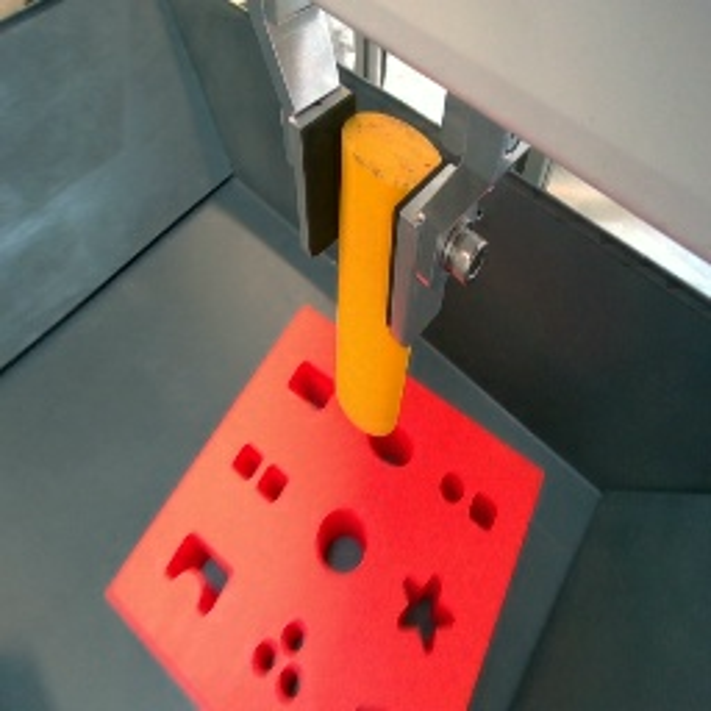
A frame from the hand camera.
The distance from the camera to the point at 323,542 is 13.2 inches.
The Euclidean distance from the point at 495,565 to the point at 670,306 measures 6.8 inches.
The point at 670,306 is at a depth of 11.1 inches.
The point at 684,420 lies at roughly 12.0 inches from the camera.
